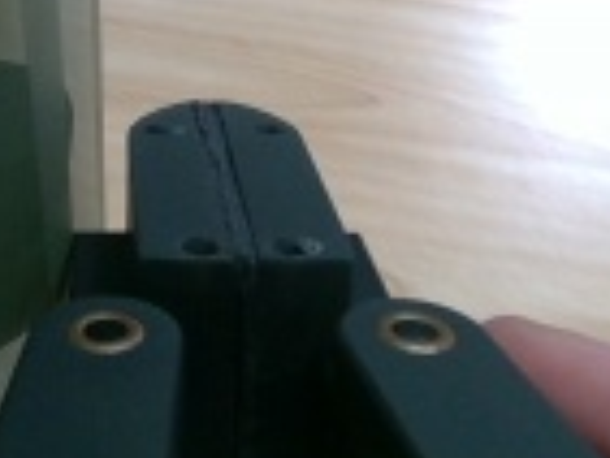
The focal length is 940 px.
range to the spot at x=170, y=19 ... 29.1cm.
the spot at x=599, y=23 vs the spot at x=214, y=131 nearer ... The spot at x=214, y=131.
relative depth the spot at x=192, y=127 wrt the spot at x=317, y=248 ... 3.0cm.
the spot at x=292, y=352 depth (from camera) ... 8.3cm.
the spot at x=478, y=140 camera distance ... 26.3cm.
3D distance between the spot at x=317, y=248 and the spot at x=292, y=352 ... 0.9cm.
